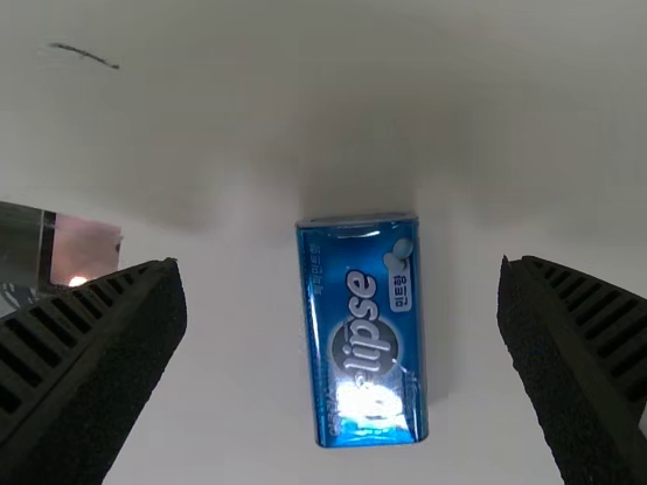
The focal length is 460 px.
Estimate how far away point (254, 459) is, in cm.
17.8
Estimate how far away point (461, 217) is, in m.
0.17
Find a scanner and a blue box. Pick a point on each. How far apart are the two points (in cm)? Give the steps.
Scanner: pixel (84, 253), depth ≈ 16.5 cm
Blue box: pixel (364, 334), depth ≈ 14.7 cm
Offset in the image plane ≈ 10.5 cm
Depth offset = 16.5 - 14.7 = 1.8 cm
Straight-line distance = sqrt(offset in the image plane^2 + depth offset^2) = sqrt(10.5^2 + 1.8^2) = 10.7 cm
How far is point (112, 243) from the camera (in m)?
0.17
